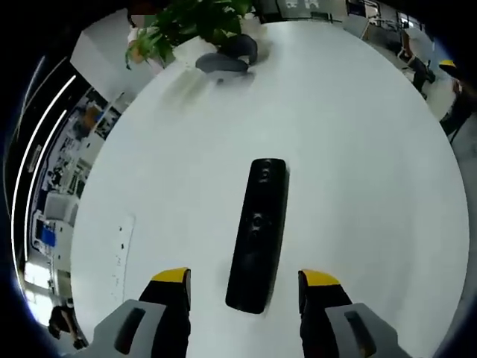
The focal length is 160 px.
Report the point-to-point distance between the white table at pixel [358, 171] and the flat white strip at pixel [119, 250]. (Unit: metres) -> About 0.377m
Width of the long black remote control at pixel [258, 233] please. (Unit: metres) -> About 0.041m
